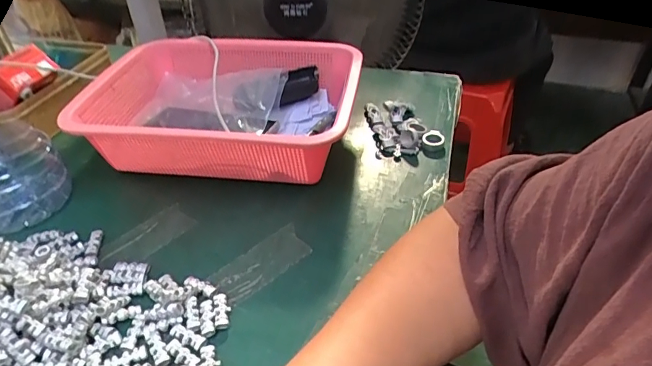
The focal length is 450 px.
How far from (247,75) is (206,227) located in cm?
19.6

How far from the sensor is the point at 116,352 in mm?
336

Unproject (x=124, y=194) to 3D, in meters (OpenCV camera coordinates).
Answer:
(-0.219, 0.012, 0.486)

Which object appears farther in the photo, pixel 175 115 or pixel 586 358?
pixel 175 115

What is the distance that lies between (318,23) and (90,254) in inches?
17.10

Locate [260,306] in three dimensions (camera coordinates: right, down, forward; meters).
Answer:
(-0.054, 0.102, 0.369)

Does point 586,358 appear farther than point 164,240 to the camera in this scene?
No

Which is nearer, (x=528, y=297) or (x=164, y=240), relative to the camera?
(x=528, y=297)

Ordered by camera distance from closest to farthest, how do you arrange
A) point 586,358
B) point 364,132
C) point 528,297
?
1. point 586,358
2. point 528,297
3. point 364,132

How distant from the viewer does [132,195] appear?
1.592 ft

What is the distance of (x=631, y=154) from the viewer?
218 mm

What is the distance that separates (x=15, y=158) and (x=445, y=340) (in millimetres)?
461

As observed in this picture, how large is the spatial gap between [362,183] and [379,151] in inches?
2.22

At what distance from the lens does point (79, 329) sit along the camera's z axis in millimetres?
339

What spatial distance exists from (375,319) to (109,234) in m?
0.297

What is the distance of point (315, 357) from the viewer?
0.248 m

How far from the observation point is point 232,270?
1.308 ft

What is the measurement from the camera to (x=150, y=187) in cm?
49.4

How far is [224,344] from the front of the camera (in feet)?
1.121

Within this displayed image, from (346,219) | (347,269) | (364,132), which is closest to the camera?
(347,269)

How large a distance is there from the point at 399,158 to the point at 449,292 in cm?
24.1

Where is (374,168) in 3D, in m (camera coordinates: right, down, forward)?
(0.054, -0.016, 0.498)

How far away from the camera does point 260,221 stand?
0.452 metres
